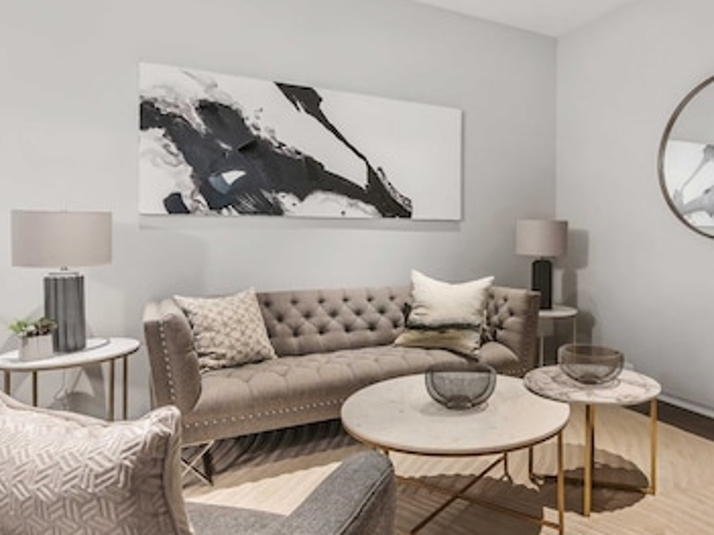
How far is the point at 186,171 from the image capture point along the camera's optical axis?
11.1ft

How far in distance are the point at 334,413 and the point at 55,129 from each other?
2.07m

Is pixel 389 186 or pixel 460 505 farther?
pixel 389 186

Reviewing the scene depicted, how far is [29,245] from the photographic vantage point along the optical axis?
273cm

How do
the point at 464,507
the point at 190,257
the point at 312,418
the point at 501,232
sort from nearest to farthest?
the point at 464,507 → the point at 312,418 → the point at 190,257 → the point at 501,232

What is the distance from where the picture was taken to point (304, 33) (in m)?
3.61

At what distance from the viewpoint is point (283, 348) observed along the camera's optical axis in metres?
3.34

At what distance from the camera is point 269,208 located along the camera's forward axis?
3561mm

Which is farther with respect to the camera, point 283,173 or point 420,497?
point 283,173

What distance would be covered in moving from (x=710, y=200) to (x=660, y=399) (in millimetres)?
1386

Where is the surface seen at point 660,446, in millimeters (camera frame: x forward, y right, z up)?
(2733, 1616, -958)

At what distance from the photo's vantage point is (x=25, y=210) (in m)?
2.94

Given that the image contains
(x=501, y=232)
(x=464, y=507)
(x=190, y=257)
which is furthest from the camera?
(x=501, y=232)

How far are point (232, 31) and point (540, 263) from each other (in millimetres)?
2535

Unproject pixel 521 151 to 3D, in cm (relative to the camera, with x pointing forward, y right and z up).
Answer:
(423, 133, 93)

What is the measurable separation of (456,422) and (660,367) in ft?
7.15

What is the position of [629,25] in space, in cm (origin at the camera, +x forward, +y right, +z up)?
(352, 191, 170)

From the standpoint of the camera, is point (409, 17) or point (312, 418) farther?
point (409, 17)

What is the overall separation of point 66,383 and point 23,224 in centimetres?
99

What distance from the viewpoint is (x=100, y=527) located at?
868 mm

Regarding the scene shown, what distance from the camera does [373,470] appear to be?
1.32 metres

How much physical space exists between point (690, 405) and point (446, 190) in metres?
2.19

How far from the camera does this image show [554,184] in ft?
14.2
